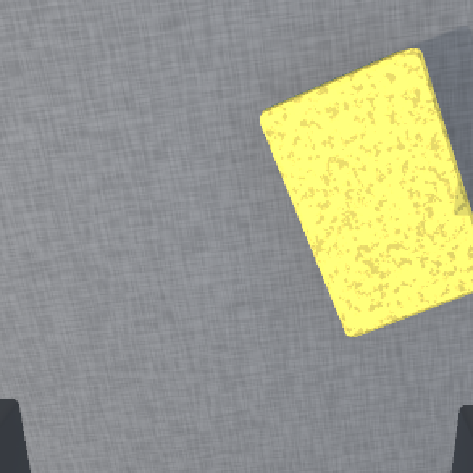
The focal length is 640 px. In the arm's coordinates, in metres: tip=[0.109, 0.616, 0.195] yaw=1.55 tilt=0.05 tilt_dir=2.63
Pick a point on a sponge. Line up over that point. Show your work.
Sponge: at (378, 192)
Spot straight below the gripper: (259, 238)
Error right in the image ≈ 0.051 m
Error up in the image ≈ 0.029 m
Image right, in the arm's axes = (cos(yaw), sin(yaw)) = (cos(1.55), sin(1.55)) = (0.021, 1.000)
Image up, in the arm's axes = (-sin(yaw), cos(yaw)) = (-1.000, 0.021)
Move = error right · image right + error up · image up = 0.051 · (0.021, 1.000) + 0.029 · (-1.000, 0.021) = (-0.028, 0.052) m
New position = tip + move = (0.109, 0.616) + (-0.028, 0.052) = (0.081, 0.668) m
Length of the move = √((-0.028)² + 0.052²) = 0.059 m
Already lined up (within 0.02 m)? 0.059 ≥ 0.02, so no
